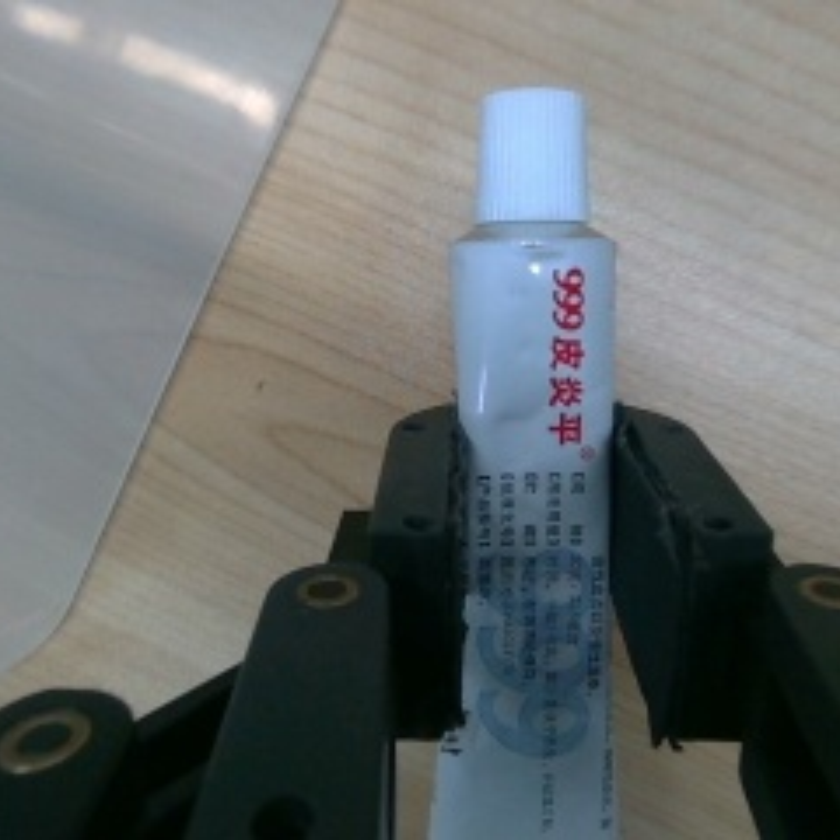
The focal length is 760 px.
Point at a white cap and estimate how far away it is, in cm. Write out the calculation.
Position in the image: (530, 162)
Edge pixels: (532, 89), (532, 218)
Size in the image = 218 − 89 = 129 px
Real size ≈ 1.5 cm
Distance = focal length × real size ÷ size in the image = 760 × 1.5 ÷ 129 = 8.8 cm
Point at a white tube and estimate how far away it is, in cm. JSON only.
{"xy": [526, 785], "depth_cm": 9.1}
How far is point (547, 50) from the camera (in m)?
0.133
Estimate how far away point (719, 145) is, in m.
0.132
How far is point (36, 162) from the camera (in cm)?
13.9
